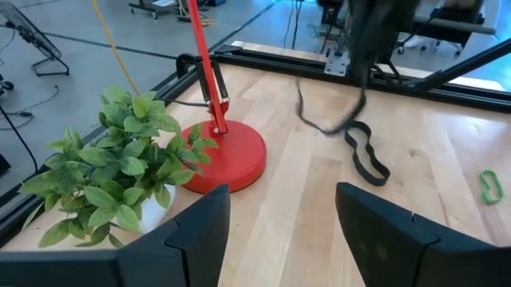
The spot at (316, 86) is 0.00 meters above the work surface.
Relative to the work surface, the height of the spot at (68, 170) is 0.13 meters.
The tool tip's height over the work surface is 0.20 meters.
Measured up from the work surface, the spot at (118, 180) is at 0.11 meters.
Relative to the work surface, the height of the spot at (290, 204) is 0.00 meters.
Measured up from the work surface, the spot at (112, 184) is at 0.11 meters.
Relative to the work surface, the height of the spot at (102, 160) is 0.14 meters.
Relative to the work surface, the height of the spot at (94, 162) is 0.14 meters.
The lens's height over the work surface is 0.28 meters.
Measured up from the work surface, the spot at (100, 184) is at 0.12 meters.
